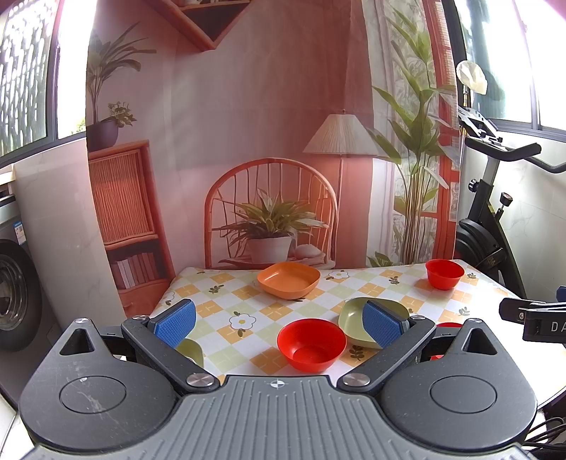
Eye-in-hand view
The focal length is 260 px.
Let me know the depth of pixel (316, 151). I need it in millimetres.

~744 millimetres

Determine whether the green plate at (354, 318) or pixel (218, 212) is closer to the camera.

The green plate at (354, 318)

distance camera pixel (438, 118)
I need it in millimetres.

~744 millimetres

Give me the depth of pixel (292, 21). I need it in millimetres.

~579 millimetres

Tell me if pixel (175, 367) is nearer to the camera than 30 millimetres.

Nope

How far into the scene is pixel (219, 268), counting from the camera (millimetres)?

~872 millimetres

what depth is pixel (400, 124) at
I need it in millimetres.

~746 millimetres

